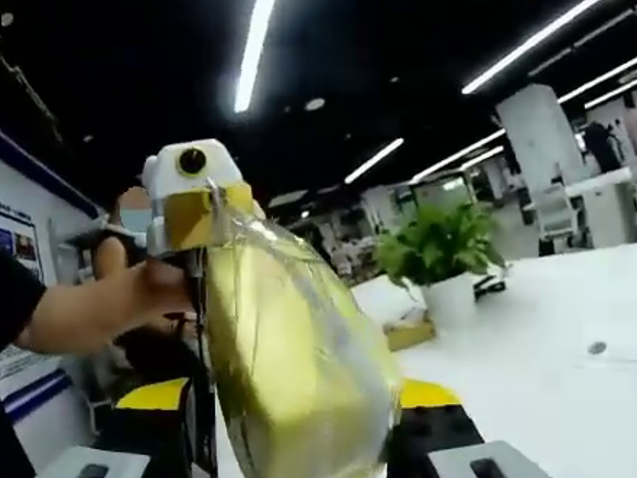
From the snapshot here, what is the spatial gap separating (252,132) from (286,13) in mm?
1820

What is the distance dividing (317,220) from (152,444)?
17.924ft

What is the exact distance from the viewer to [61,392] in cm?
127.3

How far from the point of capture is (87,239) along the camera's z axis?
6.984ft

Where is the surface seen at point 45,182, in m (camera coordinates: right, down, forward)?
(-2.388, -0.539, 1.864)

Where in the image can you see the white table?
[630, 327]

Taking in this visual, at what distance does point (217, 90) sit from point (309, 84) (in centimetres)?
105.8

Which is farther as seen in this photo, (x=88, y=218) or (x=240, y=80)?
(x=88, y=218)

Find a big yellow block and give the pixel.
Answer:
[293,370]

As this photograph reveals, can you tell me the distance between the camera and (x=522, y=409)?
1.001ft

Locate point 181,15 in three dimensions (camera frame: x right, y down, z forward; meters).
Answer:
(-0.962, -1.698, 1.654)

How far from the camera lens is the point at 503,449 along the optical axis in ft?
0.18

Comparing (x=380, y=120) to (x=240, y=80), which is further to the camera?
(x=380, y=120)

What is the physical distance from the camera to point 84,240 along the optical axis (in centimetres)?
214.1

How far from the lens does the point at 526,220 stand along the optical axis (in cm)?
426.1

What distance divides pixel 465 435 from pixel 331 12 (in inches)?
116.11

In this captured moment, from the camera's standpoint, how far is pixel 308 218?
5.54 m

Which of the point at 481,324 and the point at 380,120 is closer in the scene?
the point at 481,324

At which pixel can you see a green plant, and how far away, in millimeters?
(447, 253), 694 millimeters

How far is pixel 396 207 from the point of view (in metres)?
5.19
